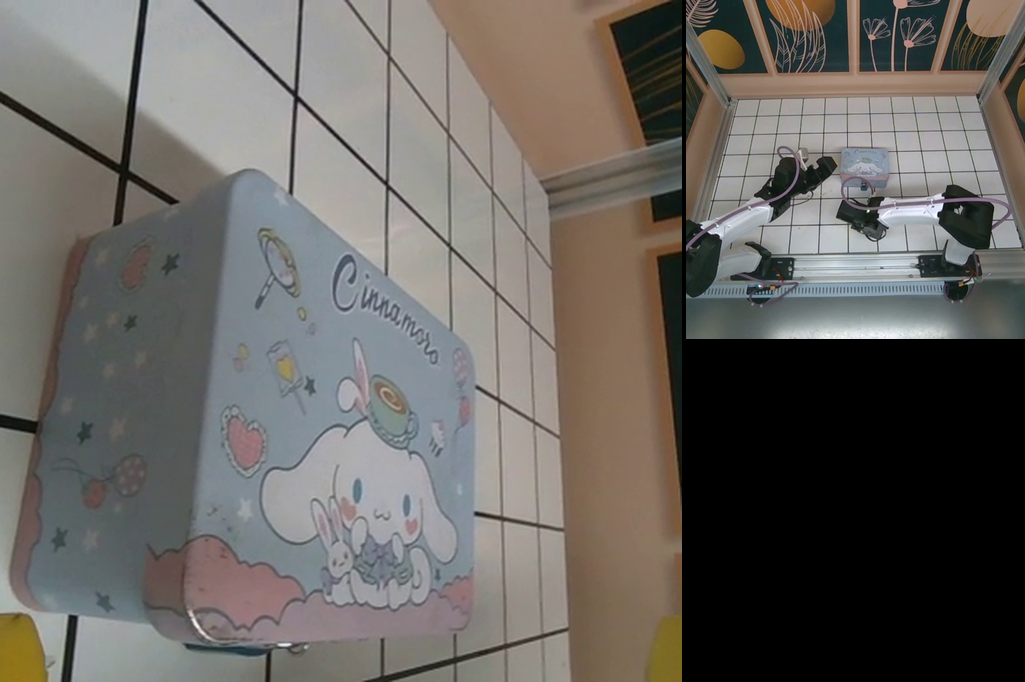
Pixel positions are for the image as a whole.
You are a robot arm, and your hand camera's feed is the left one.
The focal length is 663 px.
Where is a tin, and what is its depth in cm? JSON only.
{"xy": [257, 419], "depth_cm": 17.6}
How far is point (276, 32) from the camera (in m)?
0.338
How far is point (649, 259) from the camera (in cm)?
77.0
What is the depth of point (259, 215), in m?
0.185
